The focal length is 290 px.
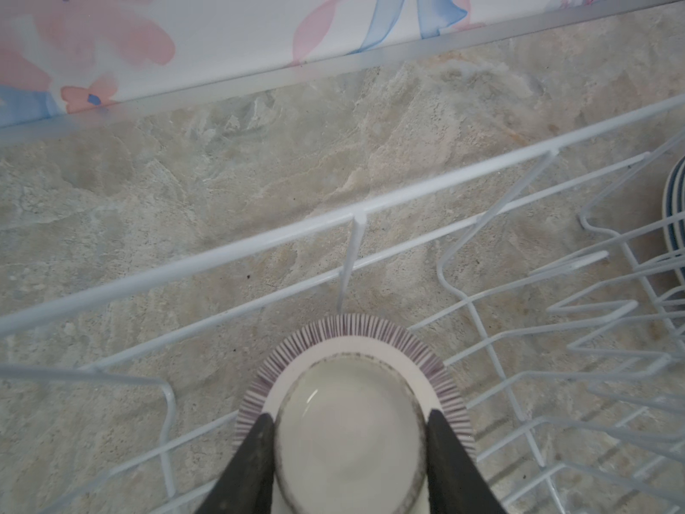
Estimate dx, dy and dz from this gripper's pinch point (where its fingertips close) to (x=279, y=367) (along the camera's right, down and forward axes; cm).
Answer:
(-2.2, -1.8, 0.4)

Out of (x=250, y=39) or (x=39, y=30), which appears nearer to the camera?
(x=39, y=30)

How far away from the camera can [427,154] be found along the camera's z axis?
0.24 m

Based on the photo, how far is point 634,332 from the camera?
22.7 cm

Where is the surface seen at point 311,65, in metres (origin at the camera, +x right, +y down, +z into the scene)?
(-0.028, -0.160, 0.262)

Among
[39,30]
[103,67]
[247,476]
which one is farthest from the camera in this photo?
[103,67]

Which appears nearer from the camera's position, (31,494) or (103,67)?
(31,494)

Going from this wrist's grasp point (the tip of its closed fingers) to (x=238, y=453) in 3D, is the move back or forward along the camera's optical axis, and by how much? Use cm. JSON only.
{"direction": "back", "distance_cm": 1.9}

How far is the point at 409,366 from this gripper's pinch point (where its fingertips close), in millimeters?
29

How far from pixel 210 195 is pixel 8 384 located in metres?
0.15

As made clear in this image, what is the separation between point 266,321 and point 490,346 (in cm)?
16.0

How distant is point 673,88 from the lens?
0.31 meters

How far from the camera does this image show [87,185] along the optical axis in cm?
19.7

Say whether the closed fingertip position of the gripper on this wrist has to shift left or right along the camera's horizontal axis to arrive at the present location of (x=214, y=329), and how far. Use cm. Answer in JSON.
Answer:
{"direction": "left", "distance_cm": 8.2}

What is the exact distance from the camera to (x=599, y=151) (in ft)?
0.89

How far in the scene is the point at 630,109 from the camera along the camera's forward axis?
29.3 cm

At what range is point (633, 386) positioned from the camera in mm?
215

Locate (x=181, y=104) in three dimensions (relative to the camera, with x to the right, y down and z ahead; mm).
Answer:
(-124, -109, 225)

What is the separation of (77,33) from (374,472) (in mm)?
282

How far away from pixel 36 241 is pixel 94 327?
6.5cm

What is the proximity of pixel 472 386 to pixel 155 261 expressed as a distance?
228 mm

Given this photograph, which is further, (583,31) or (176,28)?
(583,31)

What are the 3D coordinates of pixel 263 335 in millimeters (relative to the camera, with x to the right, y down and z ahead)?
(-51, 48, 187)

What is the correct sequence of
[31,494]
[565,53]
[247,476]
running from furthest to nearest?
[565,53]
[31,494]
[247,476]

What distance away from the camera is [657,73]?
0.32m

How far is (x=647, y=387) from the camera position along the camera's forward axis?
0.22 m

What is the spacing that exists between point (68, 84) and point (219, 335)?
0.658ft
